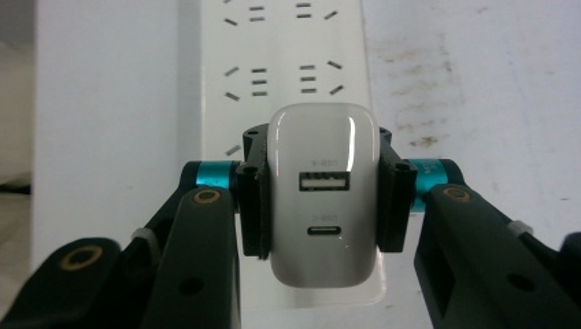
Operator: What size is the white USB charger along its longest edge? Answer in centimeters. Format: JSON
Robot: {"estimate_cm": 5.9}
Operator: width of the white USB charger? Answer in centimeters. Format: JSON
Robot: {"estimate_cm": 3.3}
